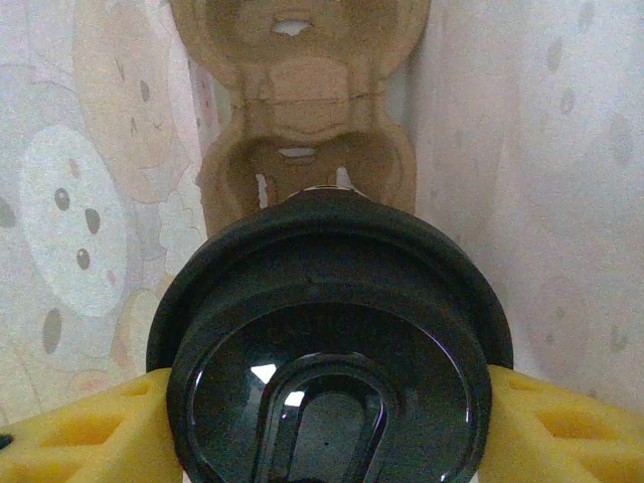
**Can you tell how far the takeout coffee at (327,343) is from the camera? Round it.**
Its depth is about 3 inches.

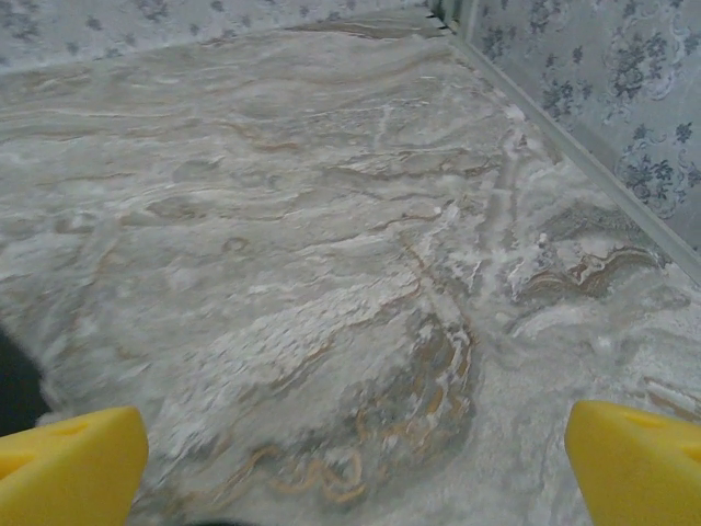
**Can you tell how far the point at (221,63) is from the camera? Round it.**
Its depth is about 15 inches.

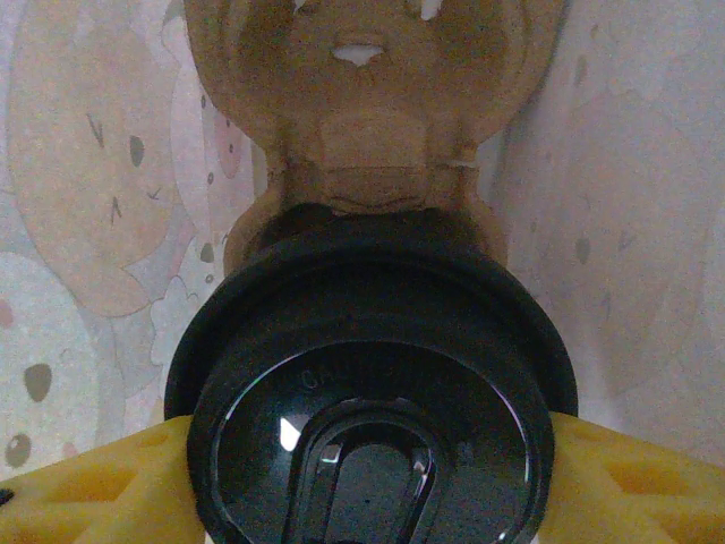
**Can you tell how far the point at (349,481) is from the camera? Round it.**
Its depth is about 3 inches.

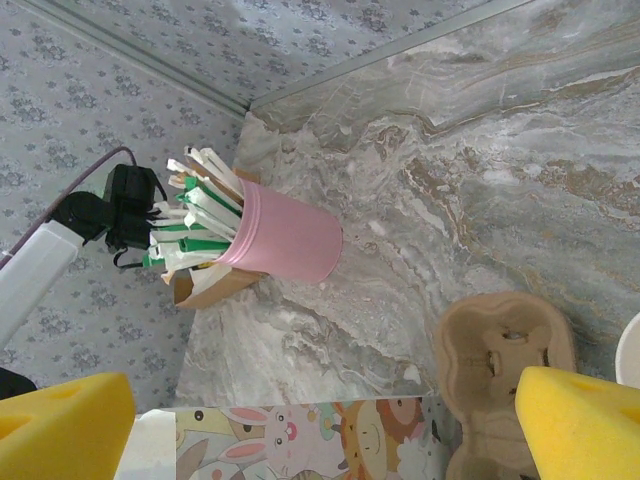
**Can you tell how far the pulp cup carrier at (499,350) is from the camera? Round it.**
Its depth is about 13 inches.

